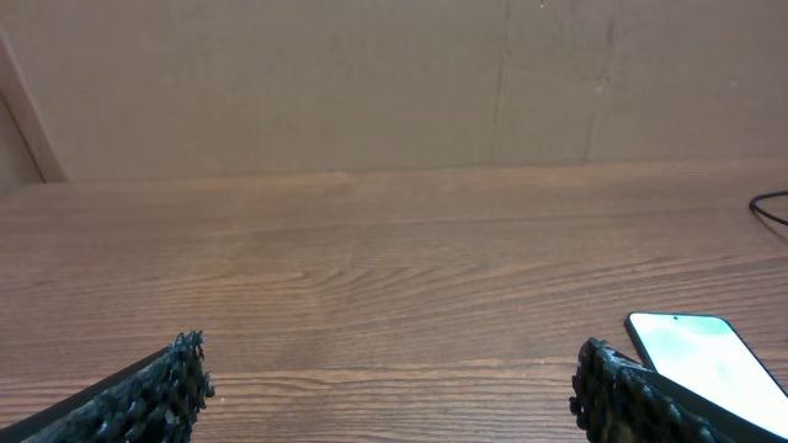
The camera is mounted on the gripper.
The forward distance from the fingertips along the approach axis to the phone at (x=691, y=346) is 6.0 in.
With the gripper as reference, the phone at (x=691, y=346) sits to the right.
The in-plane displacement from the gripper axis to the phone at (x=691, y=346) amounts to 8.7 in right and 5.5 in down.
